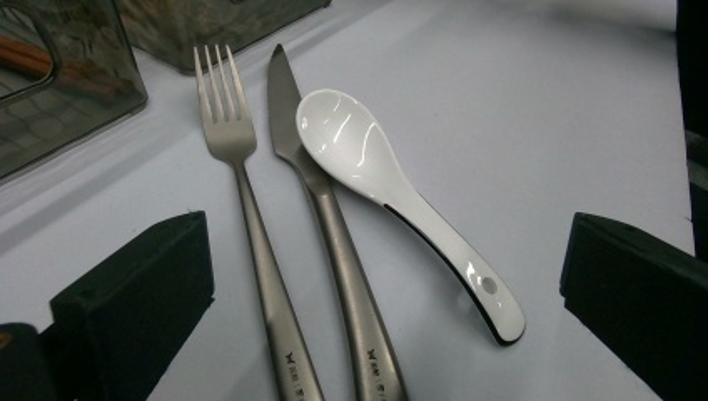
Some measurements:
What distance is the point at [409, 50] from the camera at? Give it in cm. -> roughly 26.3cm
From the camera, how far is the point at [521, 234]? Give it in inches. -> roughly 6.6in
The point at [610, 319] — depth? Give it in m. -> roughly 0.073m
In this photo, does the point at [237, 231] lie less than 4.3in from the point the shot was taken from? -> no
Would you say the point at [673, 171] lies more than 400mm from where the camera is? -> no
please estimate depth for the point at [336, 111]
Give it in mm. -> roughly 175mm
